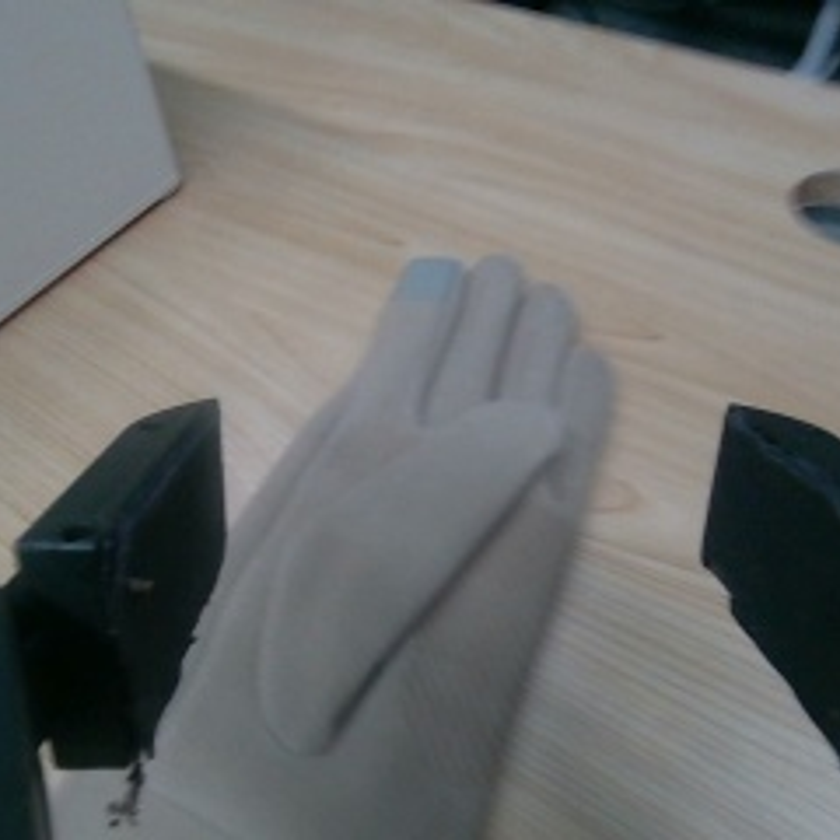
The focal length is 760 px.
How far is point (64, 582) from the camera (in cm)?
6.8
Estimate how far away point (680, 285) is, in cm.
26.6
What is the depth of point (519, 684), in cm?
18.2
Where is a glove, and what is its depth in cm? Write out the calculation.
Pixel: (372, 621)
Opposite edges: (241, 521), (544, 620)
Apparent size = √((544 − 241)² + (620 − 521)²) = 319 px
Physical size ≈ 8.6 cm
Distance from the camera = focal length × physical size ÷ apparent size = 760 × 8.6 ÷ 319 = 20.5 cm
